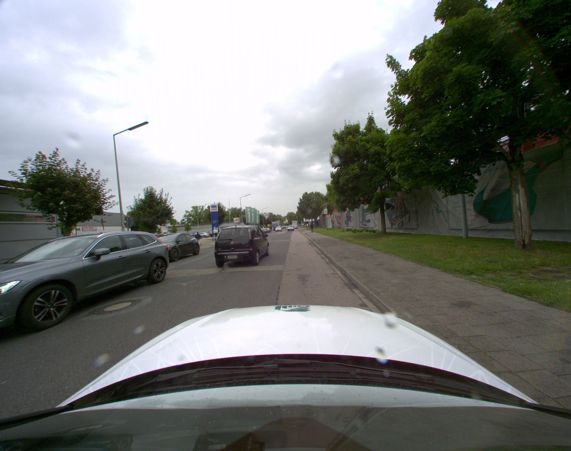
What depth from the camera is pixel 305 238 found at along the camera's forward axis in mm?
25146

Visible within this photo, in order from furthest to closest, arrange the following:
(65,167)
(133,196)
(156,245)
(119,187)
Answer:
(133,196)
(119,187)
(65,167)
(156,245)

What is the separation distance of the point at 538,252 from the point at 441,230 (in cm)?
763

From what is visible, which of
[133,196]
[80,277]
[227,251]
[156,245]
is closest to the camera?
[80,277]

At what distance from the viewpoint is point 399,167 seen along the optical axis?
755 centimetres

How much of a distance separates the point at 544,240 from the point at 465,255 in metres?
4.01

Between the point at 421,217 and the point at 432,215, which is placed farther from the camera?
the point at 421,217

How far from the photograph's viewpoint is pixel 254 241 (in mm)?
8052

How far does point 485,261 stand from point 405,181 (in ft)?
11.7

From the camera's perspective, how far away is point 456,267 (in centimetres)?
517

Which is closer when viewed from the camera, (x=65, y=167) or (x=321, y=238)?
(x=65, y=167)

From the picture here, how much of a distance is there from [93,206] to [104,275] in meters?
11.0

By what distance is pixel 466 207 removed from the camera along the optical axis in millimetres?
11029

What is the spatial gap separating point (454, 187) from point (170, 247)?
33.3 feet

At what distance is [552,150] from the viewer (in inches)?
284

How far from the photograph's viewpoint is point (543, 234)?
770 centimetres

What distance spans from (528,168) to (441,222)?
17.8 ft

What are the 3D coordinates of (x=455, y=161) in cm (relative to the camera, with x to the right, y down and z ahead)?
(690, -255, 888)

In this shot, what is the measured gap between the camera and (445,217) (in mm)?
12662

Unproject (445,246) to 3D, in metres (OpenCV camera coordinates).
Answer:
(5.90, 0.85, 8.07)

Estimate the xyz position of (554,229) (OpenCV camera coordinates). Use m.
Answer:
(9.14, 0.18, 7.37)

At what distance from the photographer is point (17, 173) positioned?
10.8 metres

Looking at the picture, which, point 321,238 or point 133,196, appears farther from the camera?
point 133,196
